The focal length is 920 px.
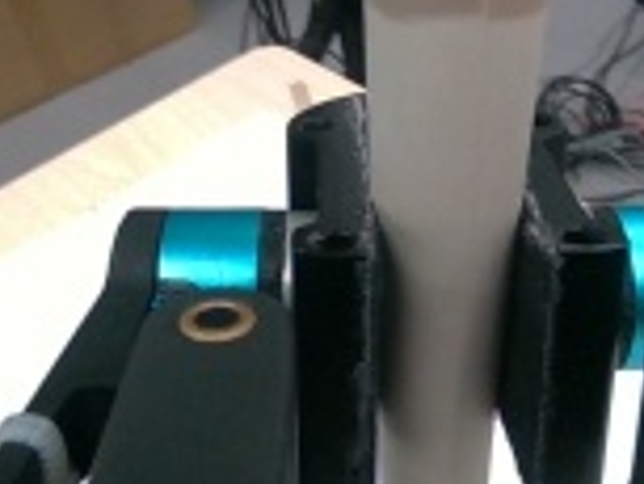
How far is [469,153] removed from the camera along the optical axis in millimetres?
77

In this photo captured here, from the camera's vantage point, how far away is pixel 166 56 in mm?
2017

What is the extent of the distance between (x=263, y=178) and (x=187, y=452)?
51.7 centimetres

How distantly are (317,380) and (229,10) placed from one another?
6.995 ft

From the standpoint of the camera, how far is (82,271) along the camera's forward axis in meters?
0.53

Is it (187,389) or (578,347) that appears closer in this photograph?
(187,389)

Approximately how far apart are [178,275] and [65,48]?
1971mm

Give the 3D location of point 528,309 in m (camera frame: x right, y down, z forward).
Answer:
(0.019, 0.006, 0.085)

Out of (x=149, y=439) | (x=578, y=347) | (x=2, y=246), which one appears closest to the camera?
(x=149, y=439)

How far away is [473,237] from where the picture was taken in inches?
3.26

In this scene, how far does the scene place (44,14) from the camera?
186.7cm

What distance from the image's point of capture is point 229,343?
0.215 ft

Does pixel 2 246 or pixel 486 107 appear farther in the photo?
pixel 2 246

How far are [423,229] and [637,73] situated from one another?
178.9 cm

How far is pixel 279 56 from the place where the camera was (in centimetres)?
70.3

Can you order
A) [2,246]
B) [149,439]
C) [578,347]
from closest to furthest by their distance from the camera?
[149,439] < [578,347] < [2,246]

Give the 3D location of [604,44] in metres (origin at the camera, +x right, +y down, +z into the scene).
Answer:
(0.575, -0.403, 1.830)

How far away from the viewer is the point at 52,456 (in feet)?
0.22

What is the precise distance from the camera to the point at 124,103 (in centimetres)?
191.1

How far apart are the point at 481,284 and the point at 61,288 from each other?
0.47 metres

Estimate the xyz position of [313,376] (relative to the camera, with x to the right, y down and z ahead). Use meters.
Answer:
(-0.001, 0.011, 0.081)
